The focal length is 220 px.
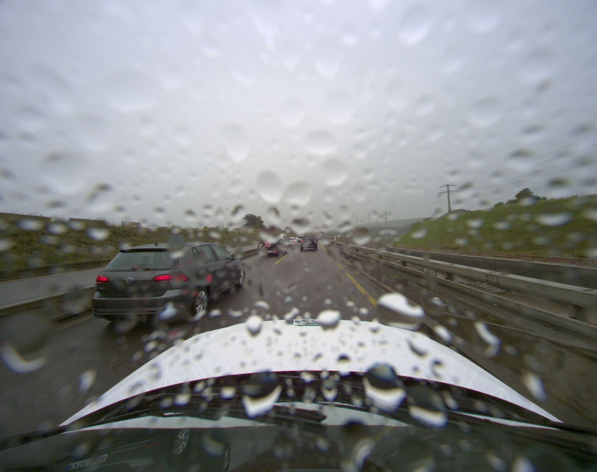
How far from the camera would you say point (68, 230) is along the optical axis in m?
18.9

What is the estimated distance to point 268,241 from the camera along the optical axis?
654 inches

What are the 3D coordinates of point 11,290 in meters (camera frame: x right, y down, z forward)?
(-9.34, 1.77, 7.16)

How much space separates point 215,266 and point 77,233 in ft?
75.1

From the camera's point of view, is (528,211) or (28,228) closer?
(528,211)

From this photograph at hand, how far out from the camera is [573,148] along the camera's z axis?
73.7 inches

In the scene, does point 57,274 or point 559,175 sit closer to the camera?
point 559,175

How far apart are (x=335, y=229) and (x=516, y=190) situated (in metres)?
18.1

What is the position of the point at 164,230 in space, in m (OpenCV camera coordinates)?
(-22.17, -0.63, 35.94)

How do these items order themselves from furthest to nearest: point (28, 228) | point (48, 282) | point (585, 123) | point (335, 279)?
point (28, 228) > point (48, 282) > point (335, 279) > point (585, 123)

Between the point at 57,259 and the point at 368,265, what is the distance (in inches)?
718

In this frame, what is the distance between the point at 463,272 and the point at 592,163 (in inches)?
93.9

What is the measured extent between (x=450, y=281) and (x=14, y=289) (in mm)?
12514

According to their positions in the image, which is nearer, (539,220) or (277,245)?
(539,220)

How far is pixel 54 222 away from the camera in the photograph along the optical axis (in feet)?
61.1

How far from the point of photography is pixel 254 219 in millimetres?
16493

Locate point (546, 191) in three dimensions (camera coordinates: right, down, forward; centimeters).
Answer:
(211, -37, 193)

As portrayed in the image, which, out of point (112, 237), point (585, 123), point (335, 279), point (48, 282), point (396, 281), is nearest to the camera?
point (585, 123)

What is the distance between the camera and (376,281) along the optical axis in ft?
22.8

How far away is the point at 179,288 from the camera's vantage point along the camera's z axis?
346 cm

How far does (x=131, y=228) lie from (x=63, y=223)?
7.11 metres

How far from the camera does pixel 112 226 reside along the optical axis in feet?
84.2

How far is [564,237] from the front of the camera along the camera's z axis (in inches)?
75.1
